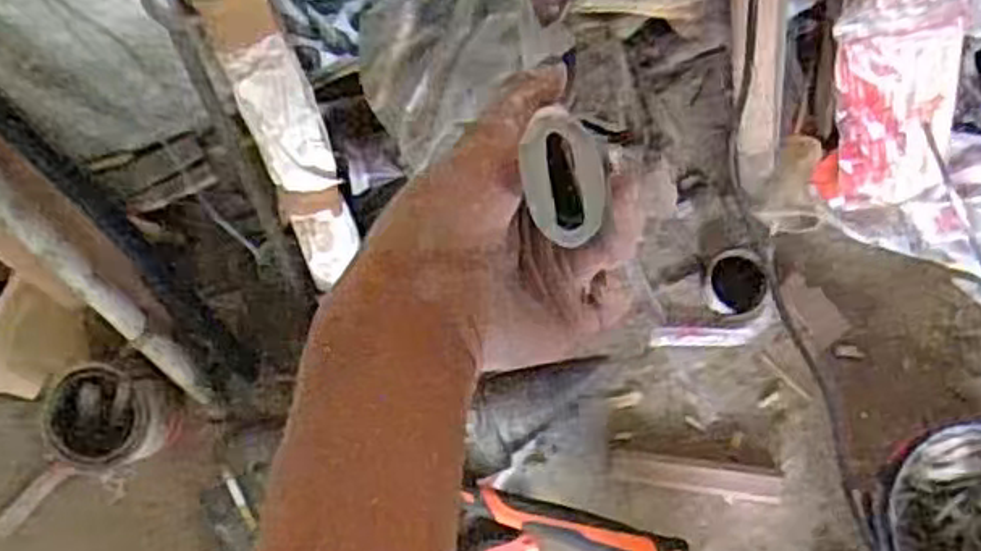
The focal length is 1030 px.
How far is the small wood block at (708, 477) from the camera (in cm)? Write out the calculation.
Edge pixels: (611, 465), (784, 489)
Real span ≈ 19.1 cm
Span in the image = √((784 − 611)² + (489 − 465)²) = 175 px
Depth = focal length × real span / span in the image = 1030 × 19.1 / 175 = 112.4 cm
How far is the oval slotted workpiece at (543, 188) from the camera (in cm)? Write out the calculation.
Edge pixels: (558, 106), (569, 249)
Real span ≈ 4.6 cm
Span in the image = √((569 − 558)² + (249 − 106)²) = 143 px
Depth = focal length × real span / span in the image = 1030 × 4.6 / 143 = 33.1 cm
